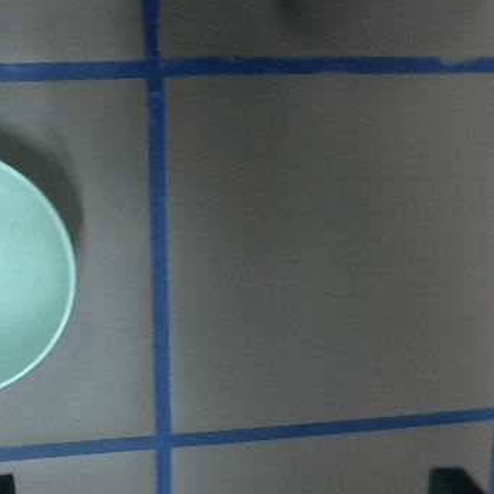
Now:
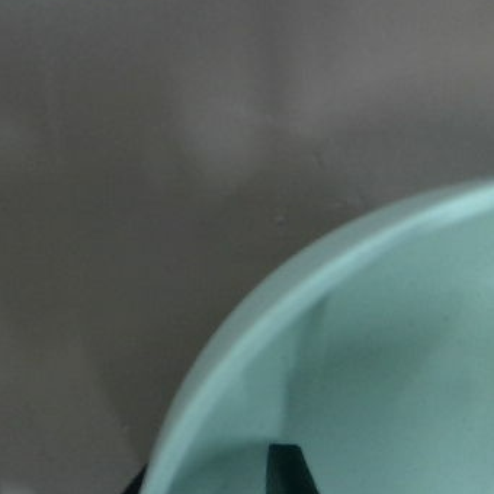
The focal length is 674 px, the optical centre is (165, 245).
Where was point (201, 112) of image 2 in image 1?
out of view
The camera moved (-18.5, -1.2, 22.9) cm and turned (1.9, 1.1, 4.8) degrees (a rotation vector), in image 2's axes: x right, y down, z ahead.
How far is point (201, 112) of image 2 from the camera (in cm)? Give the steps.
Match in image 1: out of view, so can't triangulate
Depth ≈ 14.1 cm
